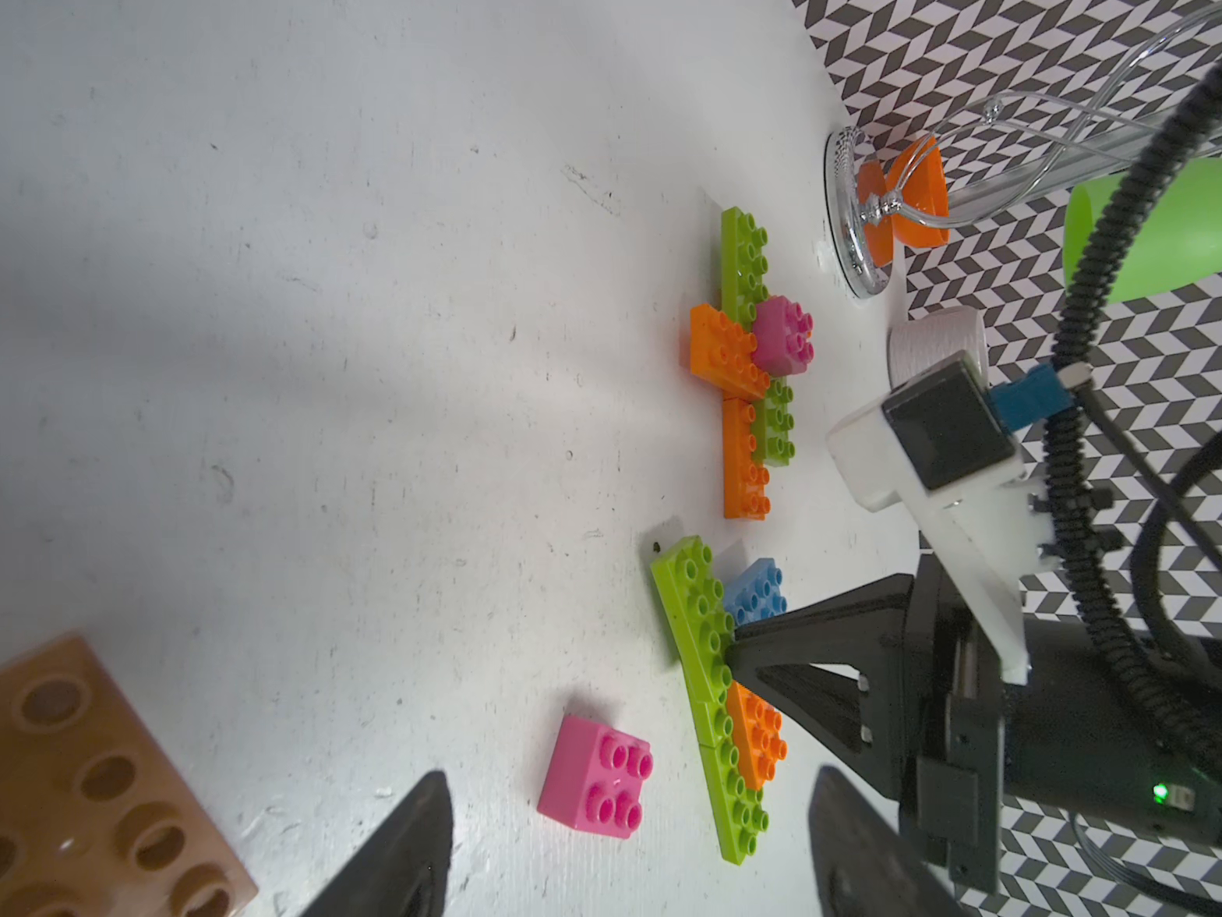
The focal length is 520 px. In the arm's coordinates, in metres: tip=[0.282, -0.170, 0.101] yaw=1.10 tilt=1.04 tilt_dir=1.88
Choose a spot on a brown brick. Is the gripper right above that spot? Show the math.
Brown brick: at (25, 790)
Where the gripper would land: (382, 708)
Offset right in the image ≈ -0.068 m
Offset up in the image ≈ 0.001 m
Image right, in the arm's axes = (cos(yaw), sin(yaw)) = (cos(1.10), sin(1.10)) = (0.454, 0.891)
Image up, in the arm's axes = (-sin(yaw), cos(yaw)) = (-0.891, 0.454)
Move = offset right · image right + offset up · image up = -0.068 · (0.454, 0.891) + 0.001 · (-0.891, 0.454) = (-0.032, -0.060) m
Goal = tip + move = (0.282, -0.170) + (-0.032, -0.060) = (0.250, -0.230) m
Length of the move = √((-0.032)² + (-0.060)²) = 0.068 m
Lined up (within 0.02 m)? 0.068 ≥ 0.02, so no
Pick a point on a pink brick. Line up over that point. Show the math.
Pink brick: at (594, 778)
Where the gripper would land: (382, 708)
Offset right in the image ≈ 0.071 m
Offset up in the image ≈ -0.031 m
Image right, in the arm's axes = (cos(yaw), sin(yaw)) = (cos(1.10), sin(1.10)) = (0.454, 0.891)
Image up, in the arm's axes = (-sin(yaw), cos(yaw)) = (-0.891, 0.454)
Move = offset right · image right + offset up · image up = 0.071 · (0.454, 0.891) + (-0.031) · (-0.891, 0.454) = (0.060, 0.049) m
Goal = tip + move = (0.282, -0.170) + (0.060, 0.049) = (0.342, -0.121) m
Length of the move = √(0.060² + 0.049²) = 0.077 m
Lined up before the move (within 0.02 m)? 0.077 ≥ 0.02, so no
